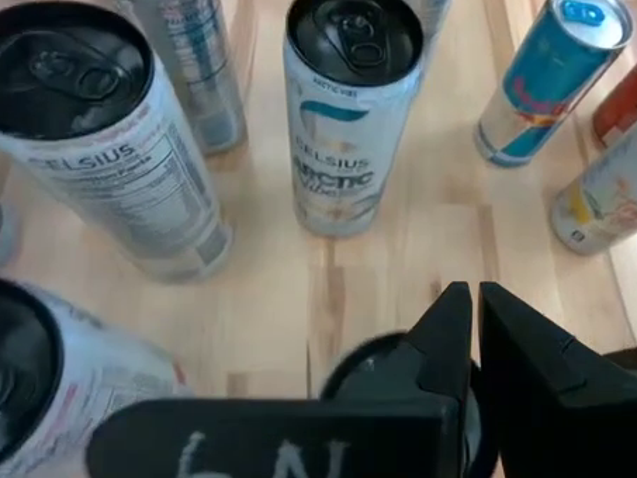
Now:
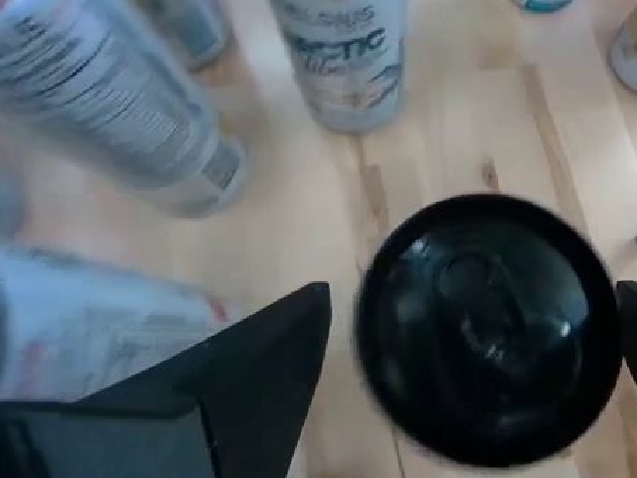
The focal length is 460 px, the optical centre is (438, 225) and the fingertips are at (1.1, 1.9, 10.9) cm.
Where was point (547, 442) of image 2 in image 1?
out of view
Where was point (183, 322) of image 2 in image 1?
[157, 383]
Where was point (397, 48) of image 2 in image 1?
[380, 183]
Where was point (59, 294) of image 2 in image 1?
[94, 351]
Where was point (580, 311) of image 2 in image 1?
[476, 439]
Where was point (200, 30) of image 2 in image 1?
[222, 128]
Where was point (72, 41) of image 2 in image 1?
[147, 158]
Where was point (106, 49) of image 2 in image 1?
[164, 163]
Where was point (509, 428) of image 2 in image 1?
out of view
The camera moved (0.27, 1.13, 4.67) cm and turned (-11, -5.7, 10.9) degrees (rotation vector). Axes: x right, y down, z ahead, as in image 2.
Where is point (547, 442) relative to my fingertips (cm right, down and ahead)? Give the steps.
Same point in image 1: out of view, so can't triangulate
Depth by eye ≈ 9.0 cm
Right of the camera = (x − centre x) × depth ÷ focal length = (547 − 438) × 9.0 ÷ 460 = 2.1 cm
Down from the camera = (y − centre y) × depth ÷ focal length = (442 − 225) × 9.0 ÷ 460 = 4.2 cm
From the fingertips = (right, down, depth) − fingertips = (2.1, 4.2, 9.0) − (1.1, 1.9, 10.9) = (1.0, 2.3, -1.9) cm
Between the fingers? maybe
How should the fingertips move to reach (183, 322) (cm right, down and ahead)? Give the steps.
Same point in image 1: (157, 383)
Lens distortion: small
Without the rotation = (157, 383) rotated by (11, 5.7, -10.9) degrees = (252, 325)
Parallax in x = 252 − 183 = 69 px
Pixels from centre = 252 − 438 = -186 px
Depth = (focal length × move right − pixels from centre × move ahead) ÷ parallax = (460 × 0.27 − (-186) × 4.67) ÷ 69 = (124.2 − (-868.62)) ÷ 69 = 992.82 ÷ 69 = 14.4 cm
Right of the camera = (x − centre x) × depth ÷ focal length = (183 − 438) × 14.4 ÷ 460 = -8.0 cm
Down from the camera = (y − centre y) × depth ÷ focal length = (322 − 225) × 14.4 ÷ 460 = 3.0 cm
From the fingertips = (right, down, depth) − fingertips = (-8.0, 3.0, 14.4) − (1.1, 1.9, 10.9) = (-9.1, 1.1, 3.5) cm
Between the fingers? no
